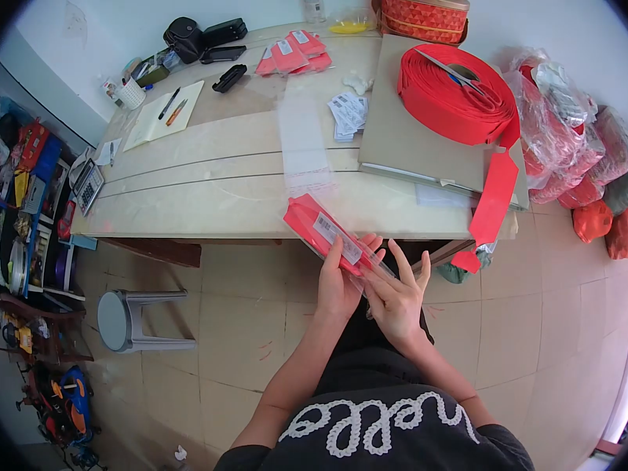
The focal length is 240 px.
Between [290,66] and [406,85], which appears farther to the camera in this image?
[290,66]

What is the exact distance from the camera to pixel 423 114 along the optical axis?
0.379 metres

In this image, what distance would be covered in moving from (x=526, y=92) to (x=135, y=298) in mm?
1726

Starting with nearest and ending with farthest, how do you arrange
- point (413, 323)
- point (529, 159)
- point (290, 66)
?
1. point (413, 323)
2. point (290, 66)
3. point (529, 159)

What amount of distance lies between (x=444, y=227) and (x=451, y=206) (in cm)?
4.6

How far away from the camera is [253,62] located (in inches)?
21.93

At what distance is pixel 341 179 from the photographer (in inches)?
16.41

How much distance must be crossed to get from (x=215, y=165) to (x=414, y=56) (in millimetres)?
476

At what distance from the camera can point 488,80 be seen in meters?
0.323

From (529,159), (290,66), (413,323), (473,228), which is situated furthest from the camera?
(529,159)

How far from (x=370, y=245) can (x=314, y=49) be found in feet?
1.841

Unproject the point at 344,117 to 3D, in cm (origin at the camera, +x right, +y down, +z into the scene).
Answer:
(6.0, -23.7, 44.1)

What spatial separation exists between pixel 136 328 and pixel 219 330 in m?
0.465

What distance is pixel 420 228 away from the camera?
382 millimetres

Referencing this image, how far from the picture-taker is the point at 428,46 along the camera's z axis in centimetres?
36.1

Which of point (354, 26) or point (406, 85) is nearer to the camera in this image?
point (406, 85)

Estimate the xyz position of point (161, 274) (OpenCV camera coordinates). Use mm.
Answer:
(-967, 246, 1299)

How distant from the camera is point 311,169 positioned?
0.430 meters

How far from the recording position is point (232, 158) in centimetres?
46.8

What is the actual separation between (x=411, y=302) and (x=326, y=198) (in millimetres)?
225

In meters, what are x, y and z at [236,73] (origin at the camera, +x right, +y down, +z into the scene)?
(-0.213, -0.442, 0.525)

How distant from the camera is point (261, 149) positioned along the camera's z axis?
461 millimetres

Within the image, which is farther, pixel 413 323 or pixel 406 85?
pixel 406 85
